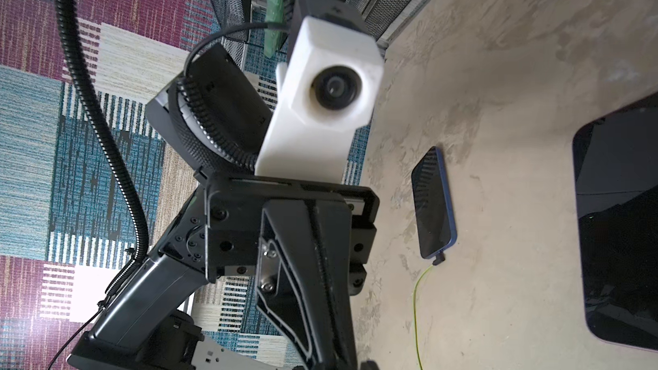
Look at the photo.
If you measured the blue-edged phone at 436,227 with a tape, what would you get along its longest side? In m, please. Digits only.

0.162

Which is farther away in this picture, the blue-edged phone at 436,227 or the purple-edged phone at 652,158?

blue-edged phone

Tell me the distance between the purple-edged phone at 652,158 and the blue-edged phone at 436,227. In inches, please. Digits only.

8.7

